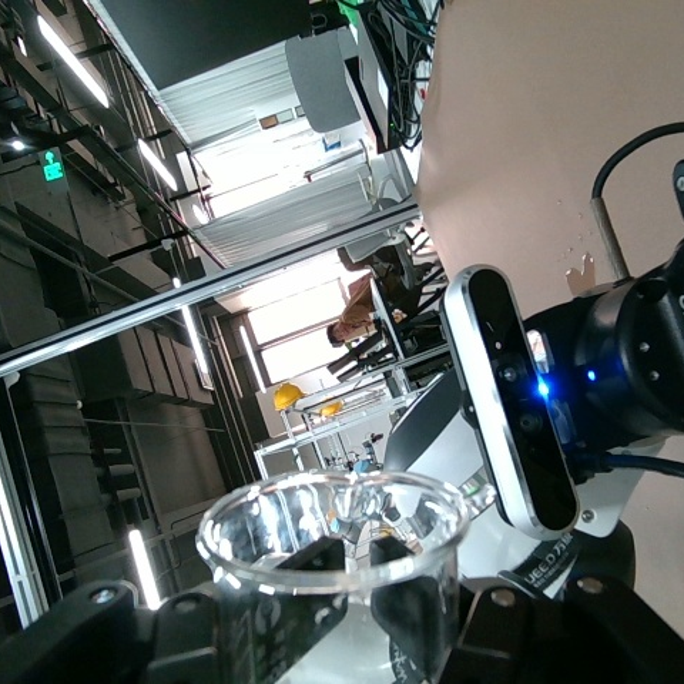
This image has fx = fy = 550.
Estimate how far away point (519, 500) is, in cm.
20.2
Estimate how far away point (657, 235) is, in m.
0.474
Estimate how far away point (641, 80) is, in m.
0.420
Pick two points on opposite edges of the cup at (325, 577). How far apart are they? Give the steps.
True size: about 5.0 cm
Opposite edges: (214, 577), (456, 577)
Apparent size = 456 - 214 = 242 px
